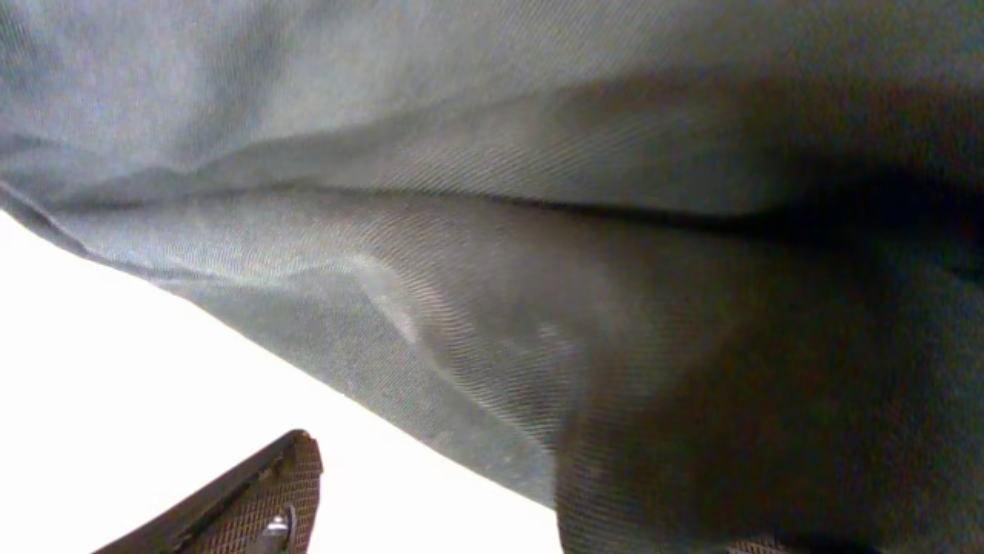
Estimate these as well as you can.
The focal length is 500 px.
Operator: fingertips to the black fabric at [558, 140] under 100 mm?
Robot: yes
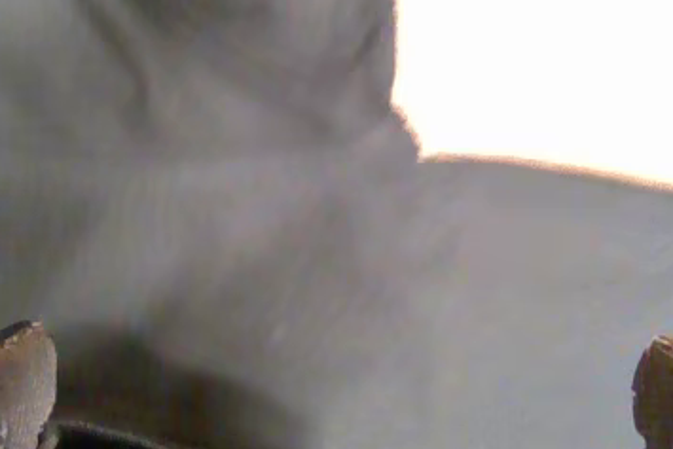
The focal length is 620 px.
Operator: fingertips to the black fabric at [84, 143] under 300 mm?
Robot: yes
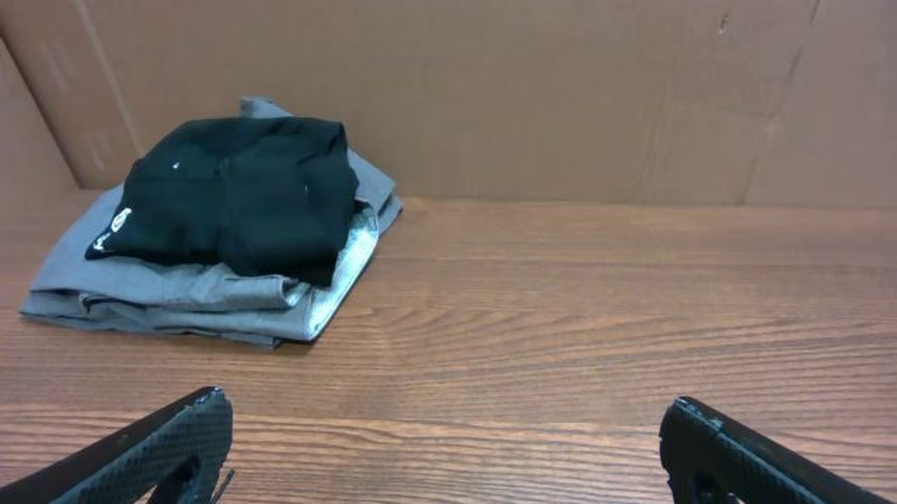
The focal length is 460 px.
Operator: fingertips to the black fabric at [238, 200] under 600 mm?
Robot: yes
